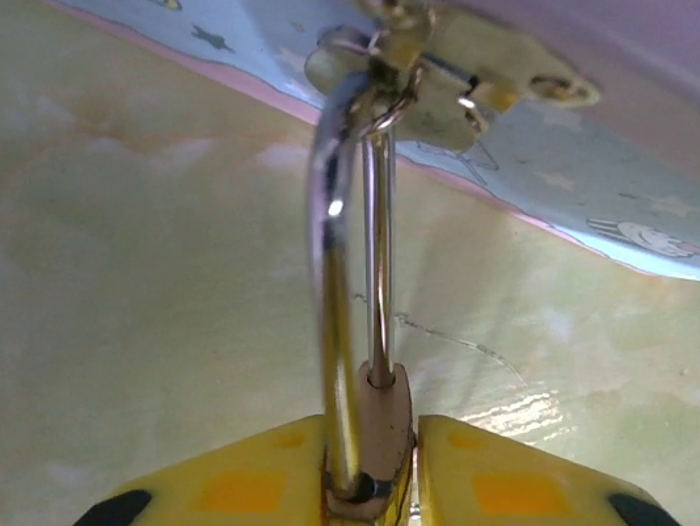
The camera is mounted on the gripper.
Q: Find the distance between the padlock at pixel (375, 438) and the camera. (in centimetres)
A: 7.5 cm.
